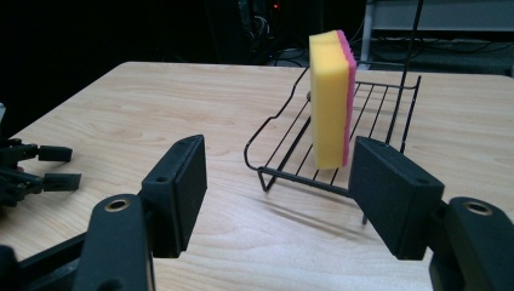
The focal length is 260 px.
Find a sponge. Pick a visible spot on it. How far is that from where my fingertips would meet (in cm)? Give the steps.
Where the fingertips would meet: pixel (277, 160), depth ~ 11.2 cm
Sponge: pixel (332, 61), depth ~ 19.7 cm
Ahead = object depth - fingertip depth = 19.7 - 11.2 = 8.5 cm
Right of the fingertips ~ 4.8 cm
Down from the fingertips ~ -7.0 cm
Straight-line distance = sqrt(ahead**2 + right**2 + down**2) = sqrt(8.5**2 + 4.8**2 + (-7.0)**2) = 12.0 cm
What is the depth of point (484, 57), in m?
1.472
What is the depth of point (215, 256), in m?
0.254
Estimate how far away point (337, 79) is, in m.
0.193
